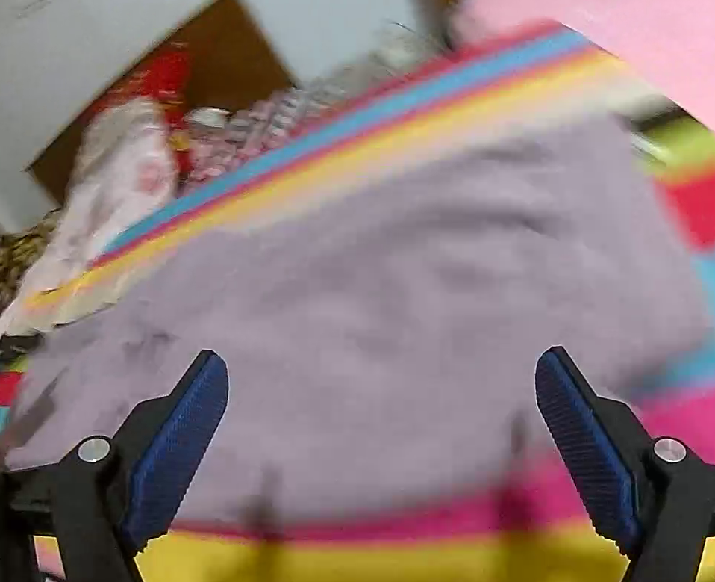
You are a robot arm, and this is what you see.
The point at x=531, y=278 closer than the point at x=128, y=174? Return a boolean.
true
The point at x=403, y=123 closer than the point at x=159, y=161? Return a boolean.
true
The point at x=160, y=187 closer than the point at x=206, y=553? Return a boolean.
false
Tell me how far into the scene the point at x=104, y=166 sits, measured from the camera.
1.40 m
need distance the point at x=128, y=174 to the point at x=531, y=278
1.39 m
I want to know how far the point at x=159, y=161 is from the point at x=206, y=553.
1.30 m
